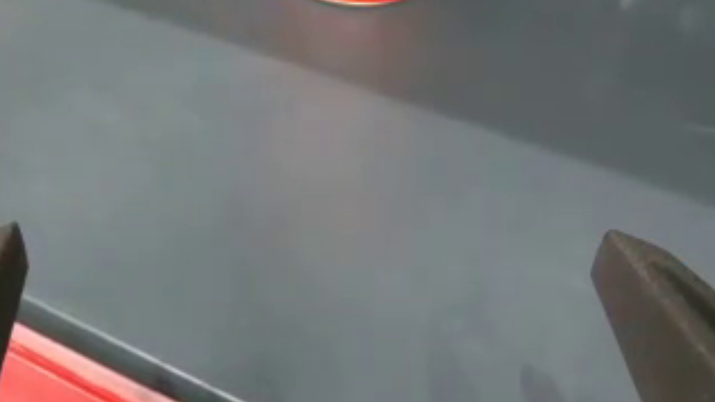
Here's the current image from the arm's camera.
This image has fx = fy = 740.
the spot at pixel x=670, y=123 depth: 11.3 in
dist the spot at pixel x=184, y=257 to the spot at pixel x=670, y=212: 6.4 in
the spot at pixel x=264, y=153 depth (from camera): 10.4 in
